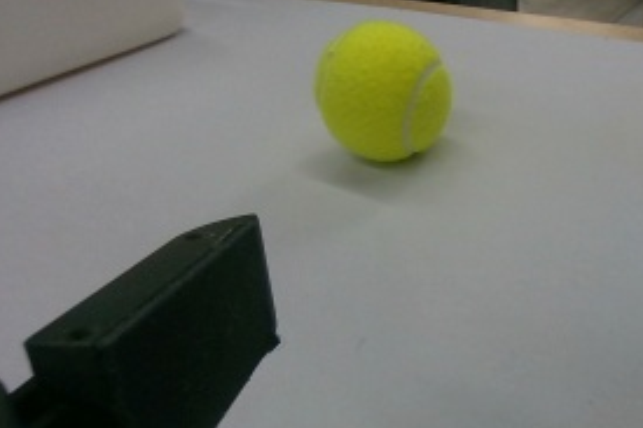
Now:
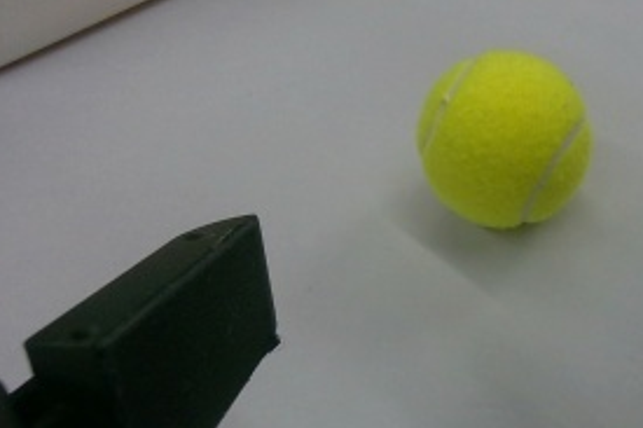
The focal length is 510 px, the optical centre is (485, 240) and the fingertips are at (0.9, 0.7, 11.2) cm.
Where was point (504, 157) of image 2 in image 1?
[380, 80]
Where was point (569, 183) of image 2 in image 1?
[435, 106]
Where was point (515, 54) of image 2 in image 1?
[382, 22]
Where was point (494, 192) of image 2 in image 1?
[377, 111]
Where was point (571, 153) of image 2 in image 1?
[433, 82]
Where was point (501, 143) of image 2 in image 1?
[376, 70]
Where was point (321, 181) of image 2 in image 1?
[239, 159]
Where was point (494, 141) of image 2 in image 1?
[370, 69]
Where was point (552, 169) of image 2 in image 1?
[419, 91]
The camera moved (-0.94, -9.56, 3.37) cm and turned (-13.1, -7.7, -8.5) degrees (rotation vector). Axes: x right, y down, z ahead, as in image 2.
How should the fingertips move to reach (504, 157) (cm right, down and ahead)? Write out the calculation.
Same point in image 1: (380, 80)
Lens distortion: small
Corrected for the turn = (380, 80) rotated by (13.1, 7.7, 8.5) degrees = (479, -67)
Disparity in y = -67 - 157 = -224 px
Pixels from centre = -67 - 240 = -307 px
Depth = (focal length × move down - pixels from centre × move ahead) / disparity = (510 × (-9.56) - (-307) × 3.37) / (-224) = (-4875.6 - (-1034.59)) / (-224) = -3841.01 / (-224) = 17.1 cm
Right of the camera = (x - centre x) × depth / focal length = (504 - 485) × 17.1 / 510 = 0.6 cm
Down from the camera = (y - centre y) × depth / focal length = (157 - 240) × 17.1 / 510 = -2.8 cm
From the fingertips = (right, down, depth) - fingertips = (0.6, -2.8, 17.1) - (0.9, 0.7, 11.2) = (-0.3, -3.5, 5.9) cm
Between the fingers? no
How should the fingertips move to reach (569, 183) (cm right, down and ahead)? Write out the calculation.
Same point in image 1: (435, 106)
Lens distortion: small
Corrected for the turn = (435, 106) rotated by (13.1, 7.7, 8.5) degrees = (534, -30)
Disparity in y = -30 - 183 = -213 px
Pixels from centre = -30 - 240 = -270 px
Depth = (focal length × move down - pixels from centre × move ahead) / disparity = (510 × (-9.56) - (-270) × 3.37) / (-213) = (-4875.6 - (-909.9)) / (-213) = -3965.7 / (-213) = 18.6 cm
Right of the camera = (x - centre x) × depth / focal length = (569 - 485) × 18.6 / 510 = 3.1 cm
Down from the camera = (y - centre y) × depth / focal length = (183 - 240) × 18.6 / 510 = -2.1 cm
From the fingertips = (right, down, depth) - fingertips = (3.1, -2.1, 18.6) - (0.9, 0.7, 11.2) = (2.2, -2.8, 7.4) cm
Between the fingers? no
